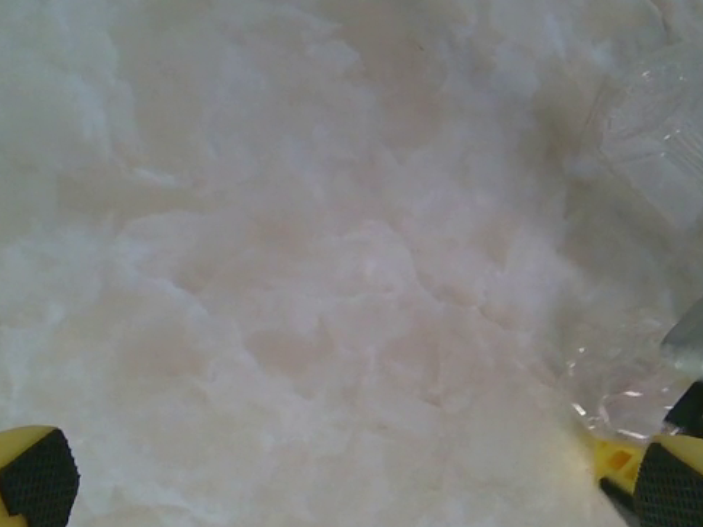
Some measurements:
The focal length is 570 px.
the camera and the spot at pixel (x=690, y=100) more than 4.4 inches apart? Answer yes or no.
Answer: Yes.
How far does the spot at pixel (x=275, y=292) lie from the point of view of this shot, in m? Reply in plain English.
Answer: From the viewpoint of this photo, the spot at pixel (x=275, y=292) is 0.214 meters away.
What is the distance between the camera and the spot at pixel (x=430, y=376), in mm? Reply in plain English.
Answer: The spot at pixel (x=430, y=376) appears at a camera distance of 238 millimeters.
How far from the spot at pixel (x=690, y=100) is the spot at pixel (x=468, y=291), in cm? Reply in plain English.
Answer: The segment joining the spot at pixel (x=468, y=291) and the spot at pixel (x=690, y=100) has a length of 11.8 centimeters.
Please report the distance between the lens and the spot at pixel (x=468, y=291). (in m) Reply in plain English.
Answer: The spot at pixel (x=468, y=291) sits 0.246 meters from the camera.
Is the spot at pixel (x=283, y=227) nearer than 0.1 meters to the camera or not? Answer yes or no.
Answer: No.
